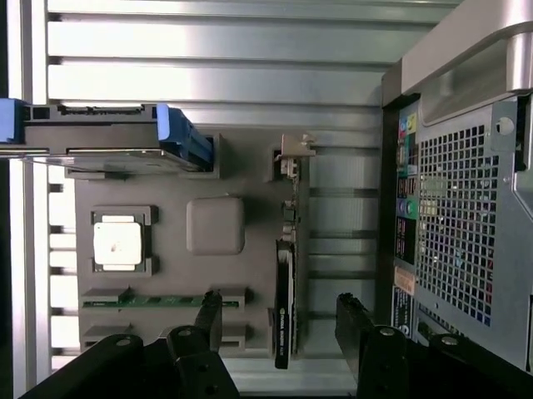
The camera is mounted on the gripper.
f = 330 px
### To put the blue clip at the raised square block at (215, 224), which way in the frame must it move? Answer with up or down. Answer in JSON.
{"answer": "down"}

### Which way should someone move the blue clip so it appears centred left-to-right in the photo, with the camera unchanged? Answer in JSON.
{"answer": "right"}

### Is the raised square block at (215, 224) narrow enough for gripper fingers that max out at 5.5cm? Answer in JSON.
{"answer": true}

